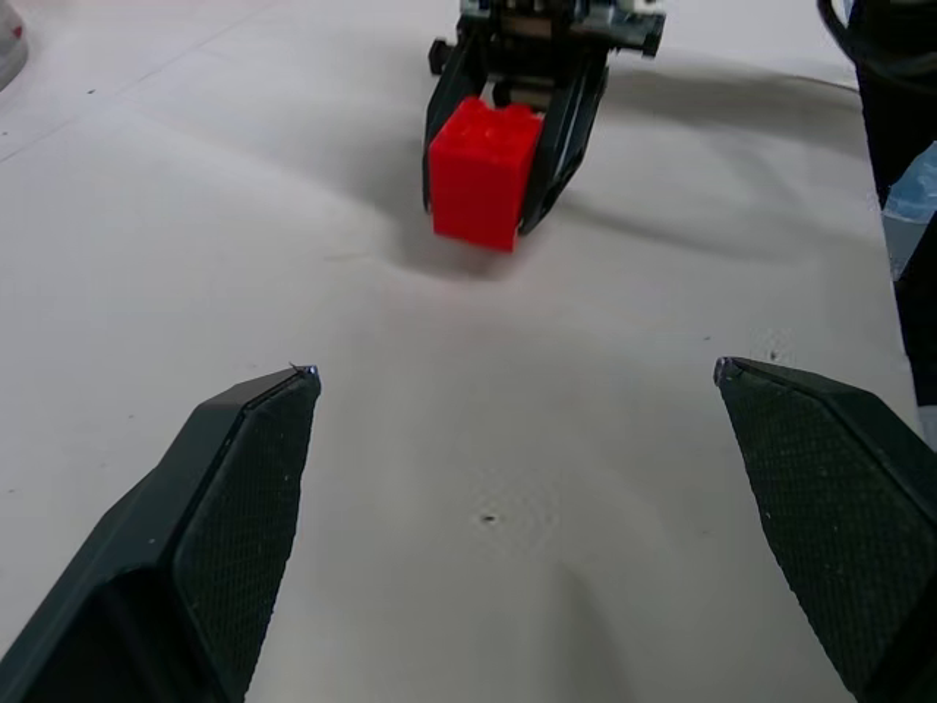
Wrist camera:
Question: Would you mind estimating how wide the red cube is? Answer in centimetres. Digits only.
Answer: 3.2

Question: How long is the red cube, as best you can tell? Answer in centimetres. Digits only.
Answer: 4.6

